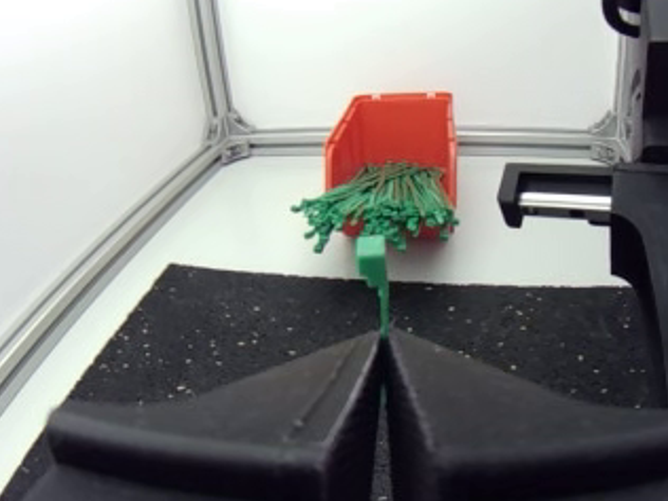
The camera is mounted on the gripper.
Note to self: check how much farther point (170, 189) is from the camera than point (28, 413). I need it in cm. ~31.2 cm
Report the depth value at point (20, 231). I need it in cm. ~47.0 cm
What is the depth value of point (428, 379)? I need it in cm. ~7.3 cm
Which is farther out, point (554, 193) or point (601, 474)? point (554, 193)
